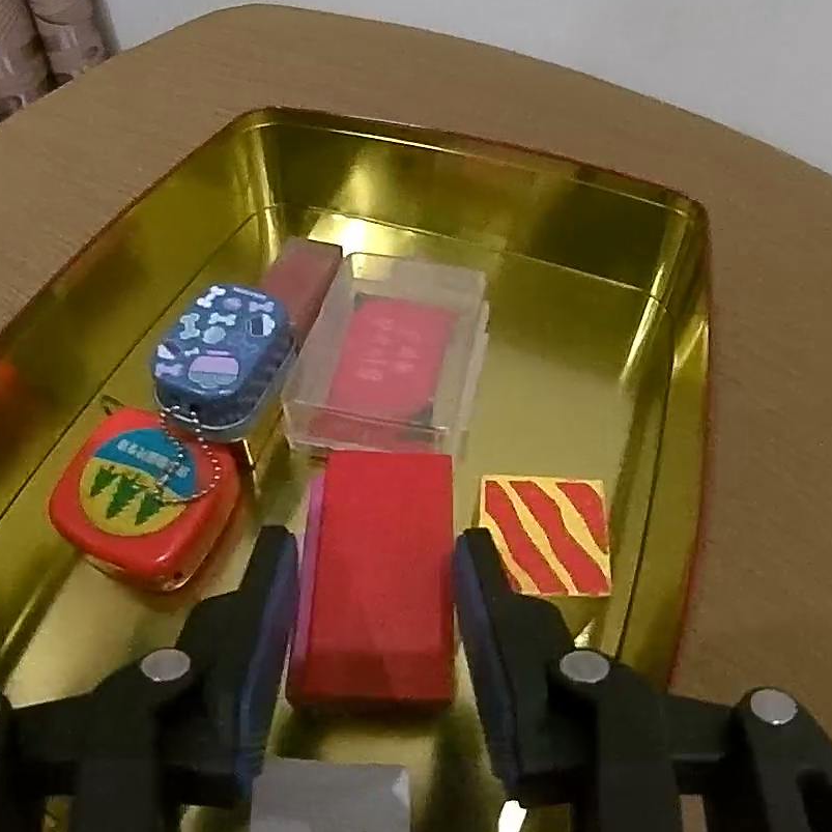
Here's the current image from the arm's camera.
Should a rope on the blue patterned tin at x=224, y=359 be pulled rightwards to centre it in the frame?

yes

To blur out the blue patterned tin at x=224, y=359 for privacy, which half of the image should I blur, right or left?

left

